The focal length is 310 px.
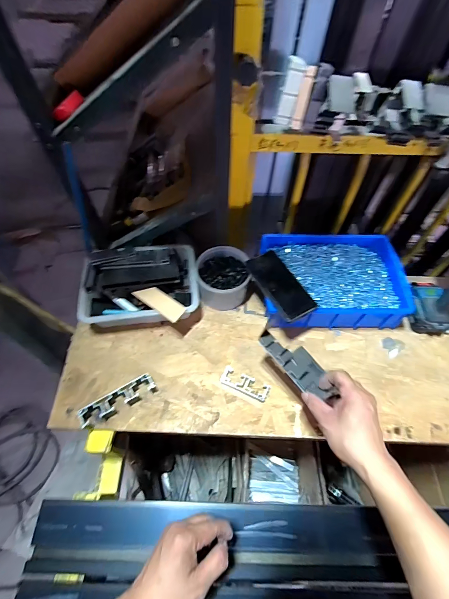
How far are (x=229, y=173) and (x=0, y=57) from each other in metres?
0.425

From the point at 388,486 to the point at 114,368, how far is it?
49.2cm

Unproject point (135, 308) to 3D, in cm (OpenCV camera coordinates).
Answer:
(-18.9, 1.8, 65.2)

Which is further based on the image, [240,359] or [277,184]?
[277,184]

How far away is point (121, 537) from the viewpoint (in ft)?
1.585

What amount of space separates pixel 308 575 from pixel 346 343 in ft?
1.303

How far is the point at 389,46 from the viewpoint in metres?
0.541

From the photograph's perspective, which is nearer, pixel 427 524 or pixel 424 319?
pixel 427 524

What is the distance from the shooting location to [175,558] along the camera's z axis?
0.336 m

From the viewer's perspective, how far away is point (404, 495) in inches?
13.87

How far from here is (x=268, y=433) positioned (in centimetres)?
55.7

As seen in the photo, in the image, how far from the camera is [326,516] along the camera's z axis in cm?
50.2

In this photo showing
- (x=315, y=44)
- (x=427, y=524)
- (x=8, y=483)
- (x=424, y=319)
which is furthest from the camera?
(x=8, y=483)

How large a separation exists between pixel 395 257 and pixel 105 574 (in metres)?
0.781

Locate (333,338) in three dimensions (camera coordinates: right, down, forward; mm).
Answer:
(237, 85, 658)

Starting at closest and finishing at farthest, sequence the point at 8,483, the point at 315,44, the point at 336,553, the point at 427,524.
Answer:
the point at 427,524, the point at 336,553, the point at 315,44, the point at 8,483

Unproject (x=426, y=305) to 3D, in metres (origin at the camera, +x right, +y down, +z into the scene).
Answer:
(0.423, 0.013, 0.635)

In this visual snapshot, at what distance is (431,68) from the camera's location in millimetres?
686

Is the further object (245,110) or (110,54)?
(245,110)

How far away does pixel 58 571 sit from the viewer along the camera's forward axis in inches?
18.22

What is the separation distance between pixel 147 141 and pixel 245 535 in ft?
2.995

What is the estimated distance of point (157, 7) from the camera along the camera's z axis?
49.9 centimetres

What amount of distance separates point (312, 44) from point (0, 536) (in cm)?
190.0
